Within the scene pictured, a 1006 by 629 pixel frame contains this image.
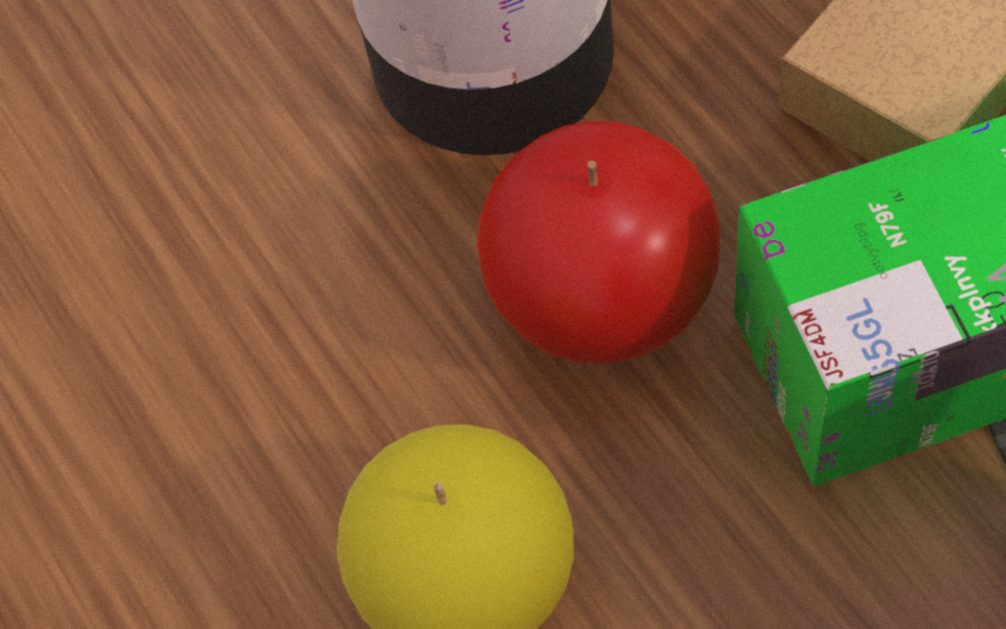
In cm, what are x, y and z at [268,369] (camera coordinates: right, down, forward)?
(-7.8, 1.8, 60.3)

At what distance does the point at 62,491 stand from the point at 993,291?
29.9cm

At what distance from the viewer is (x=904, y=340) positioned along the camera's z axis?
1.665ft

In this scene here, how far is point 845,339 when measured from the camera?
50.9 centimetres

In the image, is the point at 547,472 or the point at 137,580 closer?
the point at 547,472

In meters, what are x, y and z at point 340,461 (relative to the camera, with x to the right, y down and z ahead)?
(-0.052, 0.047, 0.585)

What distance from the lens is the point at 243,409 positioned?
597 mm

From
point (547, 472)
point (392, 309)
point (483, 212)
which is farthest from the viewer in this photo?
point (392, 309)

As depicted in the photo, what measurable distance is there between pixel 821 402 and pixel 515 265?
3.96 inches

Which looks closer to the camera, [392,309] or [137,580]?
[137,580]

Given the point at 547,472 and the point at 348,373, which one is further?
the point at 348,373

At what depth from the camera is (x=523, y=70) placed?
595mm

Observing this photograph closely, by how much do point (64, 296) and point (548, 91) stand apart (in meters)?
0.180

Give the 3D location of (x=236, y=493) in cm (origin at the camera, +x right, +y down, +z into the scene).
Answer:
(-8.5, 5.7, 58.3)

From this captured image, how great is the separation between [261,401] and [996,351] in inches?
9.26

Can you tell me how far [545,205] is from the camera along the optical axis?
543 millimetres

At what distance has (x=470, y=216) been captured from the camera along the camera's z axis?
624 millimetres

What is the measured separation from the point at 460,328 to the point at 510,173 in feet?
0.222

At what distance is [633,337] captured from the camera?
0.551m

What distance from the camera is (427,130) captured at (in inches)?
24.88

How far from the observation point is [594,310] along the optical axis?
542mm

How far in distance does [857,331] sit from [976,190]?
0.192 ft

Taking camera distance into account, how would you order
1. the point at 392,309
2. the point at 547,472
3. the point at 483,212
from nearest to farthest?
the point at 547,472, the point at 483,212, the point at 392,309
